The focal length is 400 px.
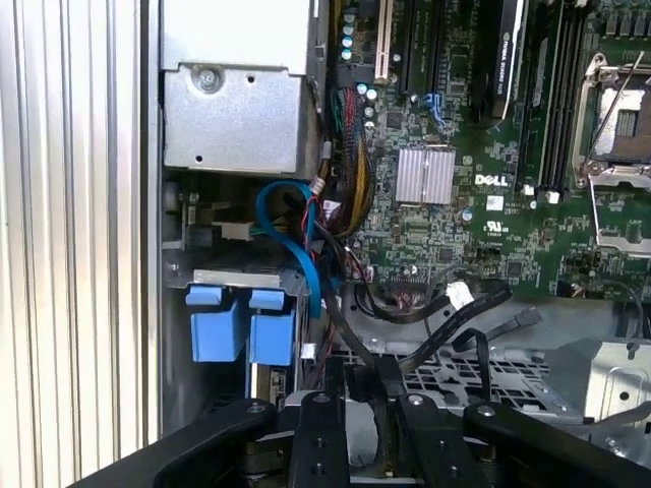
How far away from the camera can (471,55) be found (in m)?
0.308

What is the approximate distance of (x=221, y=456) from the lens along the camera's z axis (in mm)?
97

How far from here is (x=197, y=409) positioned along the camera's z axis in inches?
10.64

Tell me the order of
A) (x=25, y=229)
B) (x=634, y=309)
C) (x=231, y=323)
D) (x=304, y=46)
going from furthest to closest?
(x=25, y=229)
(x=634, y=309)
(x=231, y=323)
(x=304, y=46)

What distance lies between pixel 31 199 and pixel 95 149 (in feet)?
0.256

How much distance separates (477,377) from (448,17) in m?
0.279

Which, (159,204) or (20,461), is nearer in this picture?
(159,204)

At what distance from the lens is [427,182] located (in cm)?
31.5

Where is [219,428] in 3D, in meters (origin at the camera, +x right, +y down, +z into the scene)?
(-0.026, 0.044, 0.099)

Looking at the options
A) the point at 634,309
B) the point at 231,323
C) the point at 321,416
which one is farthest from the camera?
the point at 634,309

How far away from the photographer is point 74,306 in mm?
375

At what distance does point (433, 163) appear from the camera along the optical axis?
313mm

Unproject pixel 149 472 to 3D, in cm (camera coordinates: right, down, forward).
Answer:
(-3.6, 4.5, 8.1)

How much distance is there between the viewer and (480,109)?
27.1 cm

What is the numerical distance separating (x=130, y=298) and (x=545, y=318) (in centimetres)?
37.2

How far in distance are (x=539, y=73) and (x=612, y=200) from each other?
12.0 cm

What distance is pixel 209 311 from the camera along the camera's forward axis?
0.677 ft

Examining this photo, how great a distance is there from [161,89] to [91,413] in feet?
1.146

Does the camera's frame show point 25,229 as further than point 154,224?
Yes

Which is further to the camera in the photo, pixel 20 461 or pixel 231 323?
pixel 20 461

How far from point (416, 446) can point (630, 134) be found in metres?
0.339

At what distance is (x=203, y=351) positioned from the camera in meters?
0.208

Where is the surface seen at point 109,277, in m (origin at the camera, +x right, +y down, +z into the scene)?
(-0.201, 0.026, 0.369)
